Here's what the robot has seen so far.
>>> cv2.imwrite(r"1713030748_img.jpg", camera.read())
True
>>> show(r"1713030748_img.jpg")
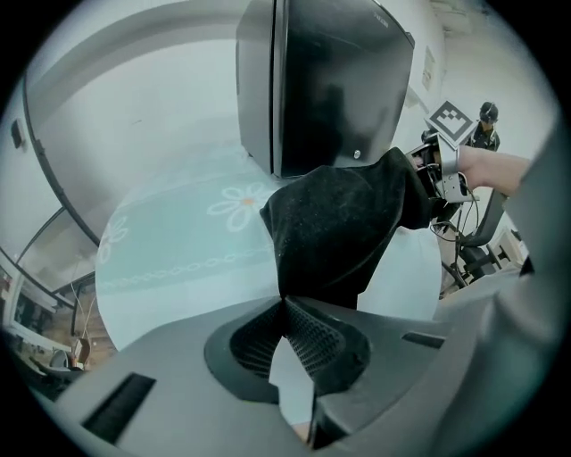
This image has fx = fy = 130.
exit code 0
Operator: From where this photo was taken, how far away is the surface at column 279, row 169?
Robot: About 25.4 centimeters.
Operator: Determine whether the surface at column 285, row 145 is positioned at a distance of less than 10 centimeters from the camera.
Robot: No.
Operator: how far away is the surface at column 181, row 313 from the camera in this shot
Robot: About 12.4 centimeters.
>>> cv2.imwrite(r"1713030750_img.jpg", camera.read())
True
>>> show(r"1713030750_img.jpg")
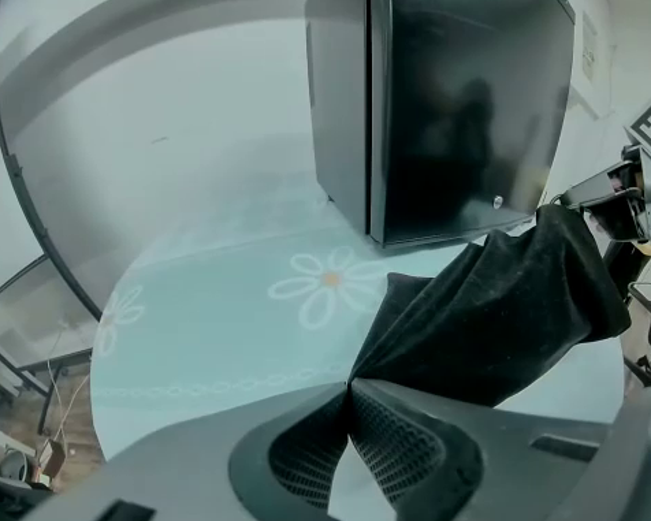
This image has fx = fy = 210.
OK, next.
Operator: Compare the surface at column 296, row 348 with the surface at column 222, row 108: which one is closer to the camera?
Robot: The surface at column 296, row 348.
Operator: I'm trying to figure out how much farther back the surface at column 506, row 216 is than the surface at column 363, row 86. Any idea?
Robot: About 9.8 centimeters.
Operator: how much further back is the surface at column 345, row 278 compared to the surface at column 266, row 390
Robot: About 10.4 centimeters.
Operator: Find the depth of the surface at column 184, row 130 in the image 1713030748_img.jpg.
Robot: About 49.0 centimeters.
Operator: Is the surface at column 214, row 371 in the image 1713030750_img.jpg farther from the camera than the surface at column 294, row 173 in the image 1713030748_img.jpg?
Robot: No.
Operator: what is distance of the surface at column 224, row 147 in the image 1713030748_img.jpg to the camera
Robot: About 51.4 centimeters.
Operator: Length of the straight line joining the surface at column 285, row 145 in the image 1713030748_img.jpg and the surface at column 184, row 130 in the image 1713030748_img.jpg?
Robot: About 66.4 centimeters.
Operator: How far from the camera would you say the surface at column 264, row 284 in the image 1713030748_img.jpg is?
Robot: About 16.0 centimeters.
